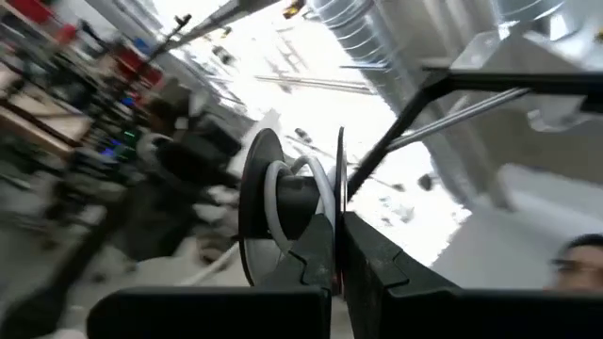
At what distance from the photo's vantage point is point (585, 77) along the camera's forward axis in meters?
0.51

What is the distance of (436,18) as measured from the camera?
90.65 inches

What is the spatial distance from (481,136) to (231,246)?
2.90 meters

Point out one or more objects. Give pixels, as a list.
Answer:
- white cord (270, 200)

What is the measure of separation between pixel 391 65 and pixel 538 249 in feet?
7.04

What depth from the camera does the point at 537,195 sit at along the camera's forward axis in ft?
9.77

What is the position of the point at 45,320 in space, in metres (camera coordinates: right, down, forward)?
(-0.439, 0.254, 0.514)

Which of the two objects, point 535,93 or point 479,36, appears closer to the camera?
point 535,93

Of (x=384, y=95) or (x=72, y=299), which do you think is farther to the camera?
(x=384, y=95)

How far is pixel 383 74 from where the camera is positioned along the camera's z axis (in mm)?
2943

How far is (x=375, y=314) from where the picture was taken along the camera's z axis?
2.43 inches

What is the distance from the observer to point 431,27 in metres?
2.52

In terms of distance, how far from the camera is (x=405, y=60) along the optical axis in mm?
2861

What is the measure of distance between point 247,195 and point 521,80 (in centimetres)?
67.4

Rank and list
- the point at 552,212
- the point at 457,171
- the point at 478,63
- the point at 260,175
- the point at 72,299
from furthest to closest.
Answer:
the point at 457,171, the point at 552,212, the point at 478,63, the point at 72,299, the point at 260,175

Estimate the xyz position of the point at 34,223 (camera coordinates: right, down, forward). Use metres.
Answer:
(-2.023, 0.389, 2.265)

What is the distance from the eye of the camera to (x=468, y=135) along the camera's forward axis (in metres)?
2.70

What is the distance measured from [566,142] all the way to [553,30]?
1.51m
